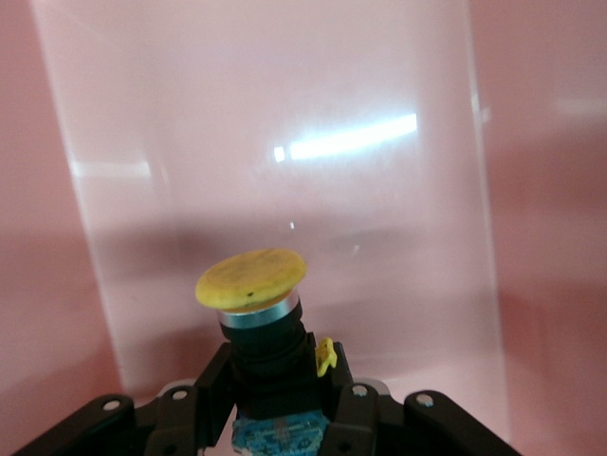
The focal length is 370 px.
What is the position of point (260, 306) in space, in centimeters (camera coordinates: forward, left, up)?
(12.5, 1.5, -2.6)

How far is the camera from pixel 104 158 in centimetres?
19.4

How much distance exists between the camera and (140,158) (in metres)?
0.194

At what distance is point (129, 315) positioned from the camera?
0.204 meters

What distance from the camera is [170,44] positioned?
0.187 metres

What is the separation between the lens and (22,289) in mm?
159

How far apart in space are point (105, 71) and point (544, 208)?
0.219m

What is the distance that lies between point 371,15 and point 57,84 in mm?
166

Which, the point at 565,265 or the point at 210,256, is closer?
the point at 565,265

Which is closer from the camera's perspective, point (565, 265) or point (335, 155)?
point (565, 265)

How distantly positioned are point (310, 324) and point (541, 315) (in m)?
0.112

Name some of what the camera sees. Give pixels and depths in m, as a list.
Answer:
- button (254, 304): 0.125 m

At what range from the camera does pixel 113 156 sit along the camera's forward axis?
194 millimetres

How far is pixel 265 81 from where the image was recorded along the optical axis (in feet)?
0.621

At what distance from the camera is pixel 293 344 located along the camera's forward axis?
0.132m

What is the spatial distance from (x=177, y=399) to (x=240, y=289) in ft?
0.128

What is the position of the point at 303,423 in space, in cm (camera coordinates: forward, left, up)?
(12.9, 0.1, -6.8)

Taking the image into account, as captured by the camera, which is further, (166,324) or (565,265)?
(166,324)
